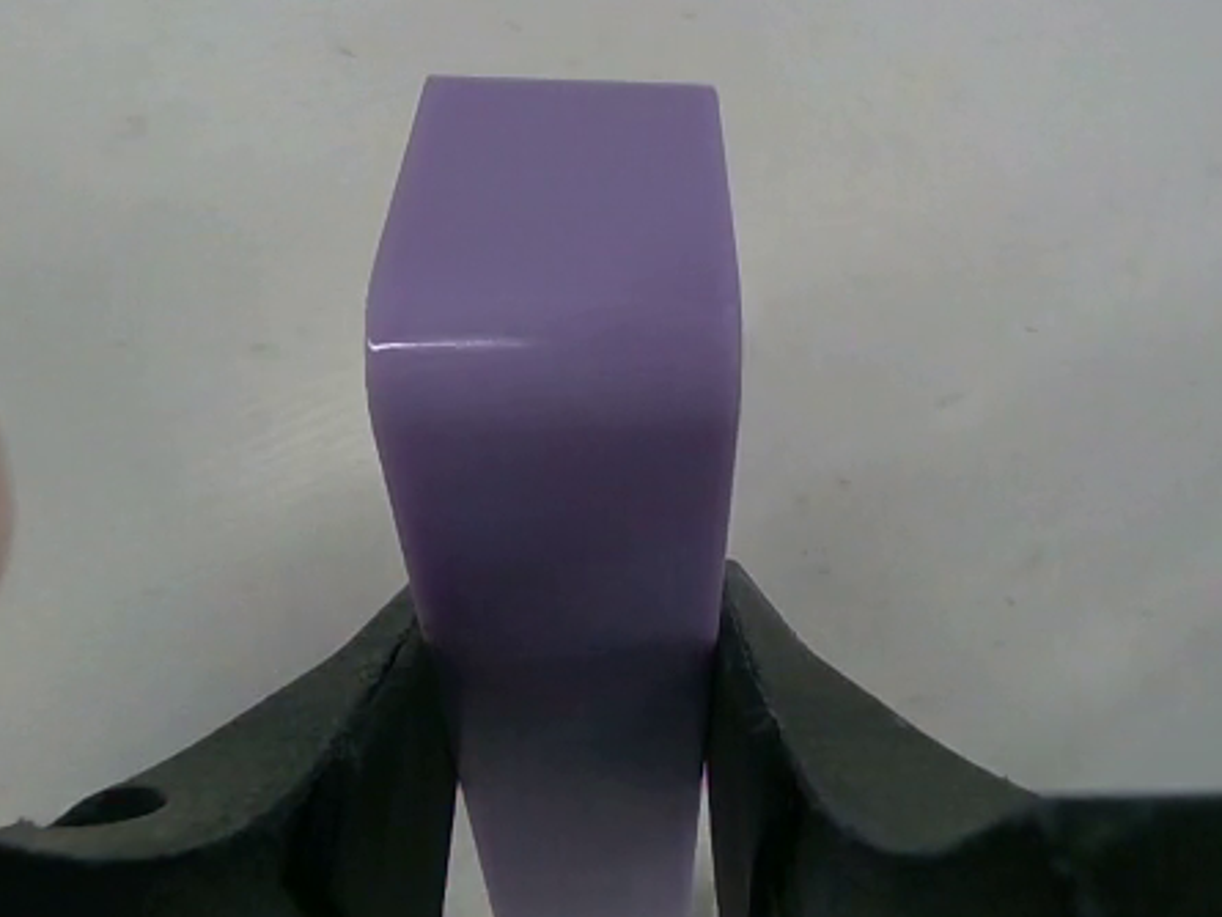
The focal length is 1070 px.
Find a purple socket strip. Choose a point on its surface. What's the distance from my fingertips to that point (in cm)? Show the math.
Where the fingertips would meet: pixel (590, 573), depth: about 14.8 cm
Purple socket strip: pixel (556, 292), depth: about 9.1 cm
Forward = object depth - fingertip depth = 9.1 - 14.8 = -5.7 cm
Right of the fingertips: about 0.0 cm
Down from the fingertips: about -3.3 cm
Straight-line distance = sqrt(forward^2 + right^2 + down^2) = sqrt((-5.7)^2 + 0.0^2 + (-3.3)^2) = 6.6 cm
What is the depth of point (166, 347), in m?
0.272
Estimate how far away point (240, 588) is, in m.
0.268
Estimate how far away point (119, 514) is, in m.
0.262
